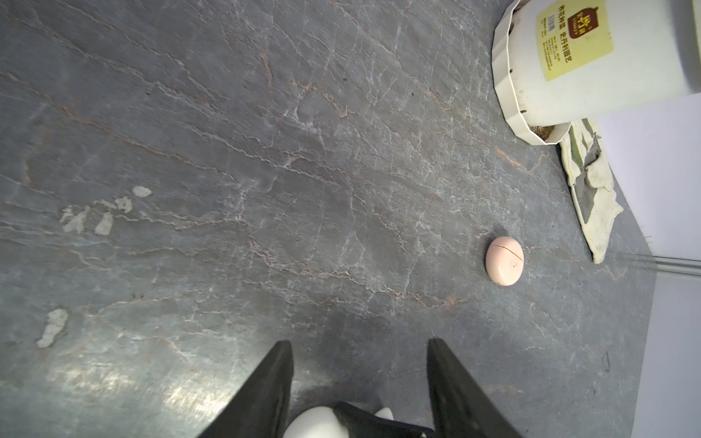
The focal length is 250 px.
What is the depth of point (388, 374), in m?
0.209
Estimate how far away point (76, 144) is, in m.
0.118
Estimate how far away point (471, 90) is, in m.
0.258
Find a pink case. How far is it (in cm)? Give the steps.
Pixel: (504, 261)
Opposite edges: (504, 236), (504, 285)
Size in the image = 285 - 236 = 49 px
Real size: about 4.9 cm
Depth = focal length * real size / size in the image = 250 * 4.9 / 49 = 25.0 cm
